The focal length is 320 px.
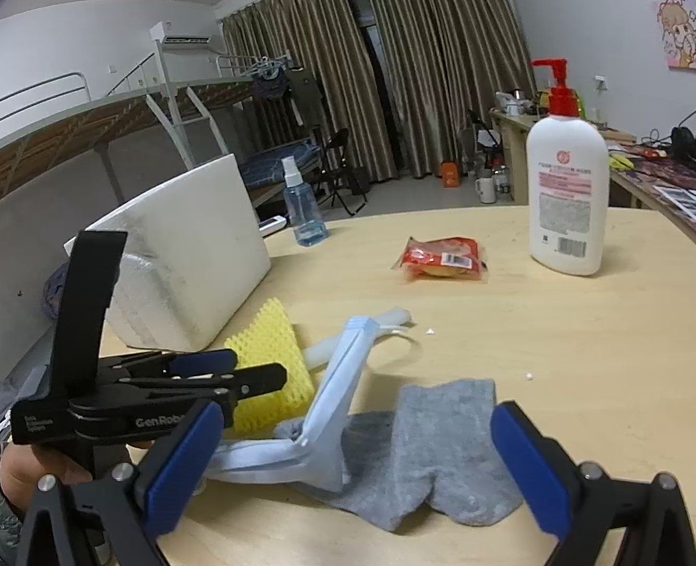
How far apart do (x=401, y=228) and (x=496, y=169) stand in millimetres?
2421

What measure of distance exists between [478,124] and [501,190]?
25.69 inches

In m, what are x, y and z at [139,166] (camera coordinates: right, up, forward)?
(-1.818, 1.052, 2.249)

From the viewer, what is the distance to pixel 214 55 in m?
2.94

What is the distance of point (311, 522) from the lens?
133 millimetres

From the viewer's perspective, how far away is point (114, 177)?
2.02 m

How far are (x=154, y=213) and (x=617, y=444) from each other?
373 mm

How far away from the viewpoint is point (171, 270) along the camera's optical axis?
0.844 feet

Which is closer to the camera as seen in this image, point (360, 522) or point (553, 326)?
point (360, 522)

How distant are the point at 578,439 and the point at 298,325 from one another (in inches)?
9.58

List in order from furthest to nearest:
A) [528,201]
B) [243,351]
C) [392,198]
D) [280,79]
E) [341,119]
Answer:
[341,119]
[392,198]
[280,79]
[528,201]
[243,351]

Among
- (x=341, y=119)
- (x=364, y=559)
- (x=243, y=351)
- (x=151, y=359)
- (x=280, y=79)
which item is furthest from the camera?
(x=341, y=119)

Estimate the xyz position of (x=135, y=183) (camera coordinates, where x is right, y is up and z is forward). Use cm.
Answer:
(-181.9, 89.5, 223.1)

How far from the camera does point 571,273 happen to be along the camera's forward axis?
0.815 feet

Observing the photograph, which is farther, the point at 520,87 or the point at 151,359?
the point at 520,87

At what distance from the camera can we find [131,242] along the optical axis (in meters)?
0.23

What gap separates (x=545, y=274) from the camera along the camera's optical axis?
0.861 feet

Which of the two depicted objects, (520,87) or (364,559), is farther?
(520,87)

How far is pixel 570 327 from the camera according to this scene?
7.89 inches

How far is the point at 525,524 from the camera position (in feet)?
0.34

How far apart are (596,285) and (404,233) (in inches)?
9.65

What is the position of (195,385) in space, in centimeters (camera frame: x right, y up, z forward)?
(-8.2, -5.3, 15.1)

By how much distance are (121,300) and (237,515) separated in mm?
255
